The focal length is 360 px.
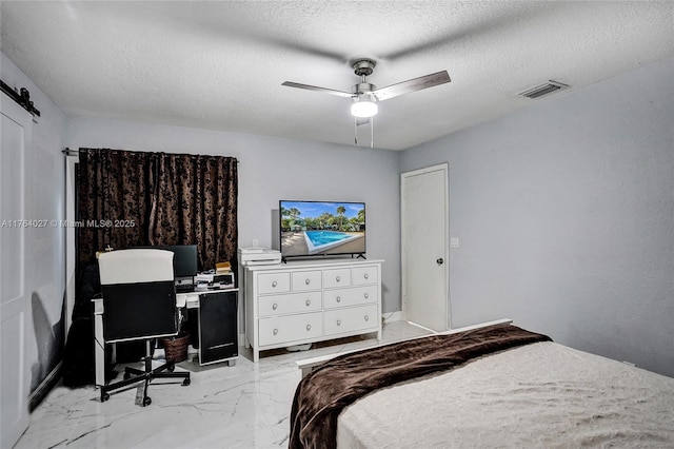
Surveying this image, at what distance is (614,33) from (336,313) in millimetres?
3181

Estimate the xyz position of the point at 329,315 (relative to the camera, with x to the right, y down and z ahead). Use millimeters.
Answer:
(-85, 981, 3828)

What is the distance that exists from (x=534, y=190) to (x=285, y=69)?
7.92 feet

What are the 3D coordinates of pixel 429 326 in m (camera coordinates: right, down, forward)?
(1.17, 1.29, 4.52)

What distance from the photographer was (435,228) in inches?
173

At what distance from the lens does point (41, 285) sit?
2.75 m

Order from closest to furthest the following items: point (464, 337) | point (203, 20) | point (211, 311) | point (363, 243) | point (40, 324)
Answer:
point (203, 20) < point (464, 337) < point (40, 324) < point (211, 311) < point (363, 243)

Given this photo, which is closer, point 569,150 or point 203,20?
point 203,20

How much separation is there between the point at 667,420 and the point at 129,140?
171 inches

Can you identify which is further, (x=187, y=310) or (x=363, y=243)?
(x=363, y=243)

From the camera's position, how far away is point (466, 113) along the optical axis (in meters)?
3.41

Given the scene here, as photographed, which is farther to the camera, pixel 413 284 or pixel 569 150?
pixel 413 284

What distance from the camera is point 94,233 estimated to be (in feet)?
11.1

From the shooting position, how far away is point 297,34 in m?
1.98

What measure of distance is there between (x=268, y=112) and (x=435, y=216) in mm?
2352

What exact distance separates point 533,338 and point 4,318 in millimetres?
3116

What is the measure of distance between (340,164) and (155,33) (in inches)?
113

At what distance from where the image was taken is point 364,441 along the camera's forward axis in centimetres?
124

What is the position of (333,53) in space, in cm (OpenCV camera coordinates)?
(-2, -106, 219)

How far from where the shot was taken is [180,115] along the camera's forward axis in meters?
3.38

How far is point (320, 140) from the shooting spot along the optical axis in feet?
14.6

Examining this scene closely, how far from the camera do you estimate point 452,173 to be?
4.14m

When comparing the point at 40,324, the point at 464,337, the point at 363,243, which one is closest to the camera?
the point at 464,337
